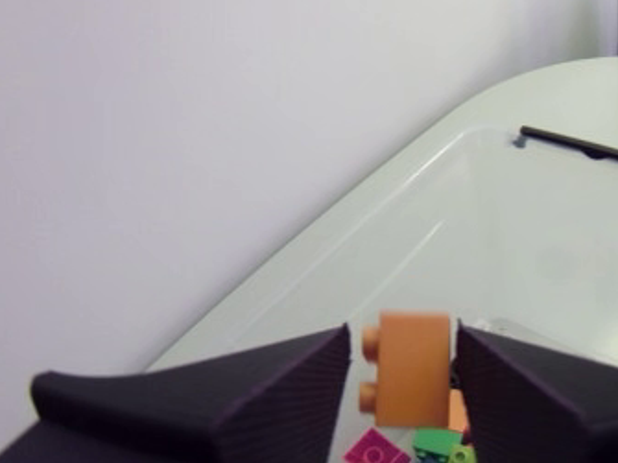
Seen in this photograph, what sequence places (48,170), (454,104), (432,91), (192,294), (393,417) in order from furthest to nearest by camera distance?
(454,104) > (432,91) > (192,294) > (48,170) > (393,417)

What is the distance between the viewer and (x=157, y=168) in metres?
0.408

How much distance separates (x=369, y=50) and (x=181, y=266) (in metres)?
0.364

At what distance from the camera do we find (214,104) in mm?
423

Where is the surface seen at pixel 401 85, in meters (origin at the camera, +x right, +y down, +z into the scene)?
(0.130, -0.215, 0.578)

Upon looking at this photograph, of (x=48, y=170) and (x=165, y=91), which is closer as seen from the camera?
(x=48, y=170)

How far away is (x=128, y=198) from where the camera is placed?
1.304 feet

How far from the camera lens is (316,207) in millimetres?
558

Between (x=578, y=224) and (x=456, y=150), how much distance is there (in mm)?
96

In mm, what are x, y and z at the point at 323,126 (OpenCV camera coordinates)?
(16, -133, 520)

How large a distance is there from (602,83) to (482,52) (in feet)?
0.762

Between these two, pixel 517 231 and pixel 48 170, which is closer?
pixel 517 231

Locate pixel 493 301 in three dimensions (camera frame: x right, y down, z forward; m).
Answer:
(0.157, 0.062, 0.331)

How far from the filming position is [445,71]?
2.062 ft

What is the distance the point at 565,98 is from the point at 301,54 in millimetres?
446

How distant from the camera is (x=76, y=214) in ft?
1.205

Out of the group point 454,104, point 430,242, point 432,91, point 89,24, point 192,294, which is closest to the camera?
point 430,242

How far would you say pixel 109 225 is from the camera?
0.393 meters

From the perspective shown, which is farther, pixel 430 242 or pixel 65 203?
pixel 65 203

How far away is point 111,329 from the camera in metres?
0.423

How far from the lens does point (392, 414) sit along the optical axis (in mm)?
91

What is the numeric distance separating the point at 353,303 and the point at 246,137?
288 mm

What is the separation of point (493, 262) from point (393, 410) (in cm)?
25.1
